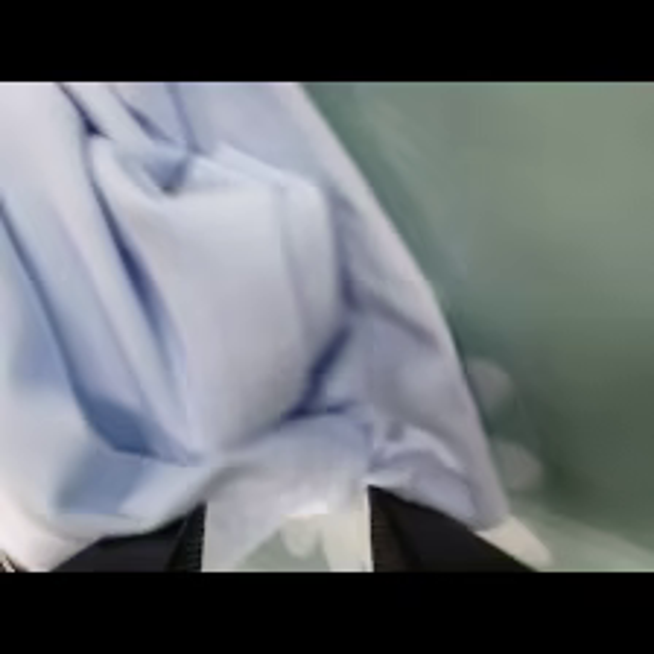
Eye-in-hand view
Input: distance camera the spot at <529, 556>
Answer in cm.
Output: 15.5 cm
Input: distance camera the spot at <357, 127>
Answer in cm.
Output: 12.5 cm
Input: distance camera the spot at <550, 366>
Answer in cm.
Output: 12.5 cm
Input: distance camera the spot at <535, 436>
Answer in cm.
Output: 13.6 cm
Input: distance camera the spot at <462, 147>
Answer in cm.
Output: 11.2 cm
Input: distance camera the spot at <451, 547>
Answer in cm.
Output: 14.4 cm
